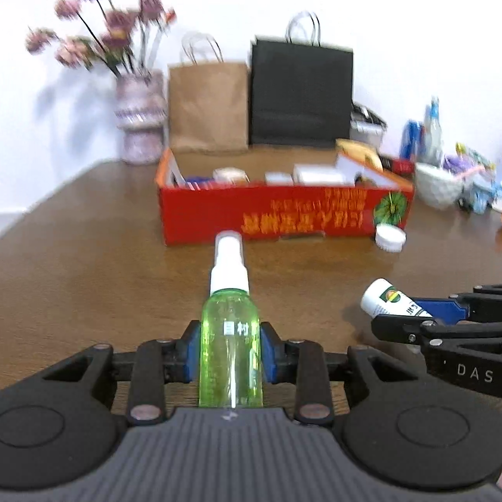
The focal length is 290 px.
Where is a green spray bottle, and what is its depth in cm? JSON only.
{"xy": [230, 347], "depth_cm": 12.4}
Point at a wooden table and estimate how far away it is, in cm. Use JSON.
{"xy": [58, 277], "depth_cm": 26.3}
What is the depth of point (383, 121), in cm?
65.0
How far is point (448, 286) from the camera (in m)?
0.26
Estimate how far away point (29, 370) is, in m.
0.16
